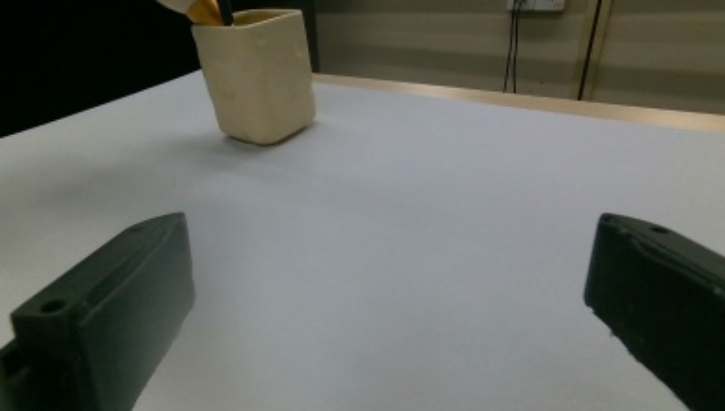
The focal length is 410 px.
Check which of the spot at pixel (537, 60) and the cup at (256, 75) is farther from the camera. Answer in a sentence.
That would be the spot at pixel (537, 60).
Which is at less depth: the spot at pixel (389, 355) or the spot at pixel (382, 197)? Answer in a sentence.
It looks like the spot at pixel (389, 355) is nearer.
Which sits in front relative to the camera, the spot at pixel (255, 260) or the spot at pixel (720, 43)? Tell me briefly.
Looks like the spot at pixel (255, 260).
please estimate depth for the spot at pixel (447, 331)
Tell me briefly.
19.0 cm from the camera.
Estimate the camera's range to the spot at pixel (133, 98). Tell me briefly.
Close to 56.6 cm.
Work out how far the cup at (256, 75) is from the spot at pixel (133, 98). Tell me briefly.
Roughly 33.1 cm in a straight line.
